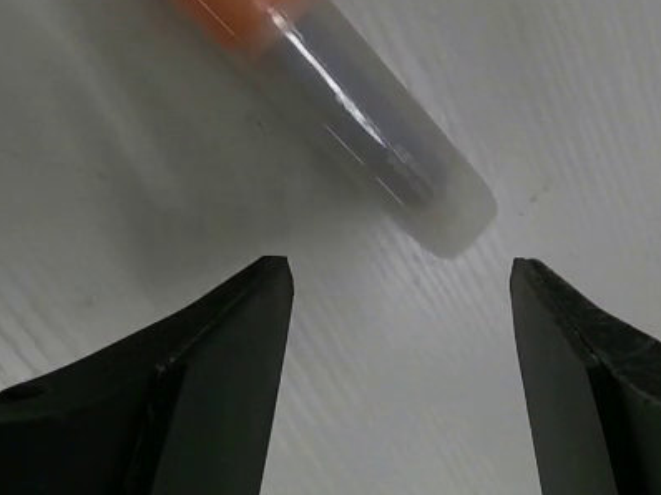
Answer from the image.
* **the marker at pixel column 263, row 15 approach-axis distance ahead of gripper:** 2.5 centimetres
